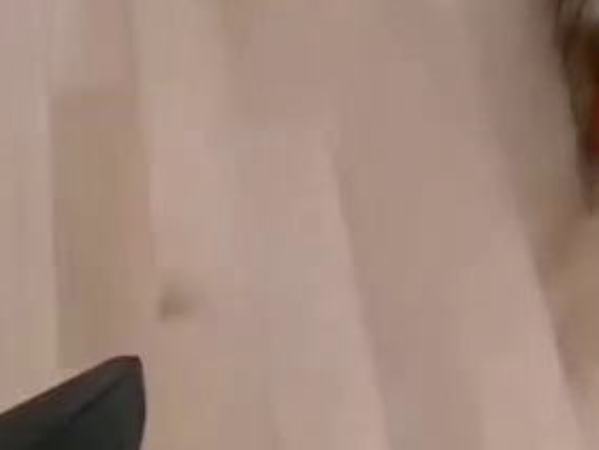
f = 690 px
Which is further into the scene, the surface at column 139, row 7 or the surface at column 180, row 308? Tell me briefly.
It's the surface at column 139, row 7.
How far is the surface at column 3, row 152 from where the picture was taken in cm? Roughly is fine. Tell me briefly.
Looks like 34 centimeters.
From the camera, how far is the surface at column 401, row 325 in cm? Roughly is fine. Tell me briefly.
Around 33 centimeters.
Where along the depth axis is the surface at column 220, row 28, counting from the camera in cm? Roughly is fine. Tell me briefly.
About 38 centimeters from the camera.
I'd like the distance from the camera to the surface at column 519, row 239. Use cm. Roughly is fine. Tell me briefly.
Approximately 35 centimeters.
What's the depth of the surface at column 154, row 218 in this frame in cm? Roughly is fine. Tell me briefly.
34 centimeters or so.
